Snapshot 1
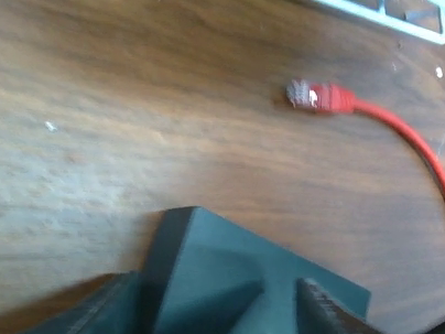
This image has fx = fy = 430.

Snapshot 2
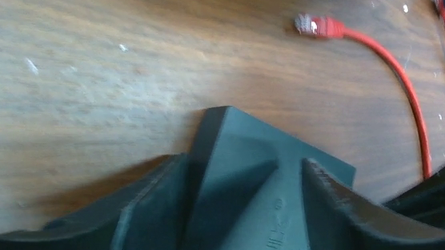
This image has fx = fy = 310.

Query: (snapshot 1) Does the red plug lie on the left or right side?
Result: Right
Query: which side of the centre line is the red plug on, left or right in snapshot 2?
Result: Right
